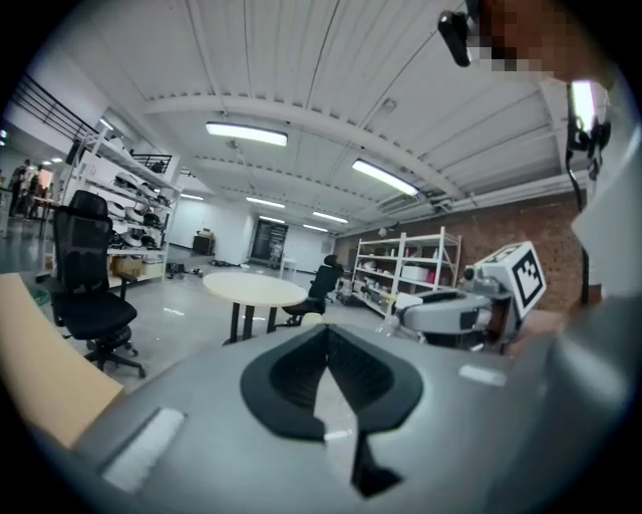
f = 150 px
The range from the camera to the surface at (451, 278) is 7.1 ft.
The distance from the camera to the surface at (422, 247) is 9.8 ft.
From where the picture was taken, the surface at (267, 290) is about 4.0 ft away.
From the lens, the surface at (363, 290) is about 14.3 ft away.
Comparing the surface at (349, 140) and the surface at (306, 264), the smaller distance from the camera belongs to the surface at (349, 140).
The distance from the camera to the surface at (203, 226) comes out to 14.4 ft.
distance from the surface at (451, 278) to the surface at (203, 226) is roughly 22.6 ft
